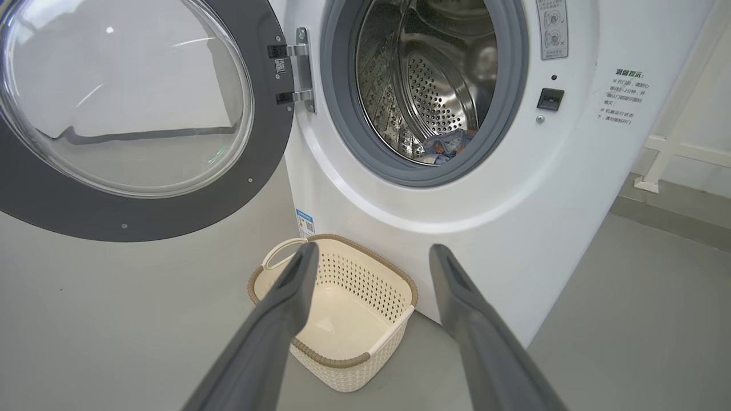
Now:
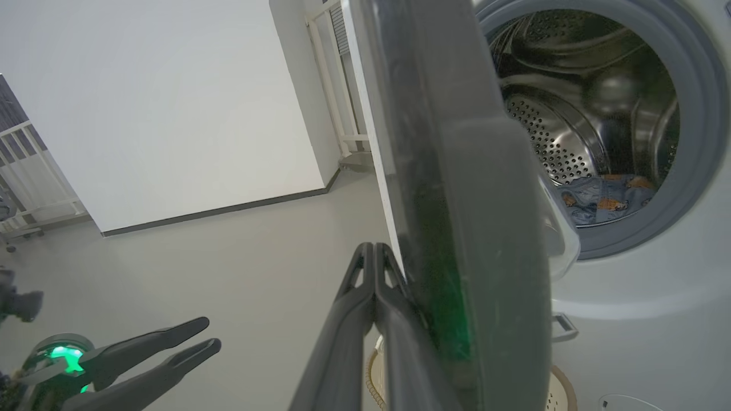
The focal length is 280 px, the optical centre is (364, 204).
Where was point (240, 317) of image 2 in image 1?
[123, 246]
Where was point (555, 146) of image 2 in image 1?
[441, 106]
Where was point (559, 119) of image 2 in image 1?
[447, 81]
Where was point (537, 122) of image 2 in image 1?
[430, 81]
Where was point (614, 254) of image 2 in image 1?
[451, 178]
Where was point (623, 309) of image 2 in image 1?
[452, 221]
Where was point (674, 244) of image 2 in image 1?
[487, 169]
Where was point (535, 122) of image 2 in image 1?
[429, 81]
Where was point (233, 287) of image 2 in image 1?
hidden
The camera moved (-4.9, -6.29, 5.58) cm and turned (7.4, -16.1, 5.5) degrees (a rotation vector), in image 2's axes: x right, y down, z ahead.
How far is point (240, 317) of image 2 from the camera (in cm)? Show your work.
Match in image 1: (123, 246)
Lens distortion: too large to triangulate
Depth ≈ 86.0 cm
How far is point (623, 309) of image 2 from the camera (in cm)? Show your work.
Match in image 1: (452, 221)
Lens distortion: too large to triangulate
Depth ≈ 31.9 cm
